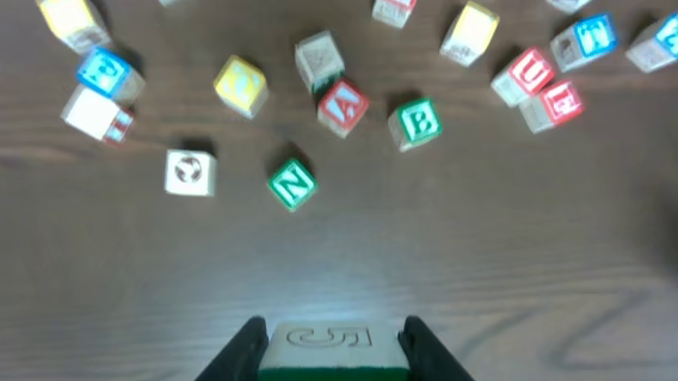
- Comparing closeness to the camera, which of these claims is accurate: the block at (333, 369) is nearer or the red-faced cube at (344, 103) is nearer?
- The block is nearer.
- With one ping from a sonar on the camera, would it pick up the echo off the block at (333, 369) after the one off the red-faced cube at (344, 103)?
- No.
